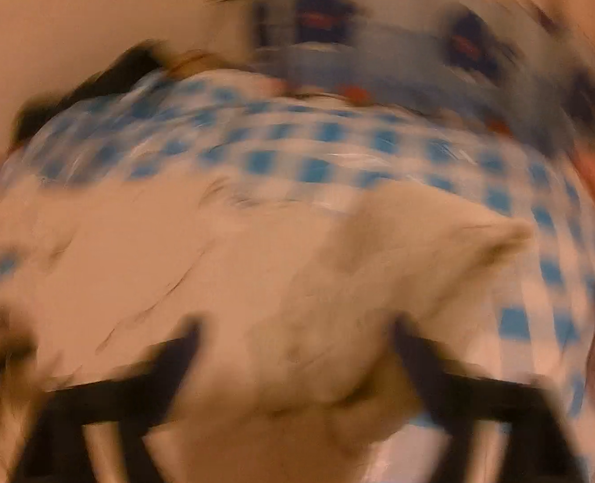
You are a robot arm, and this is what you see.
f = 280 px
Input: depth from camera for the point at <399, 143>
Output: Approximately 0.494 metres.
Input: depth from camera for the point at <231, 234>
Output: Approximately 0.371 metres.
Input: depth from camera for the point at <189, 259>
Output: Approximately 0.332 metres.
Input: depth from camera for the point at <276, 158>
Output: Approximately 0.515 metres.
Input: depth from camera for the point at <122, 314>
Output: Approximately 0.252 metres.
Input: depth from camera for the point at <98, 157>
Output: Approximately 0.461 metres.
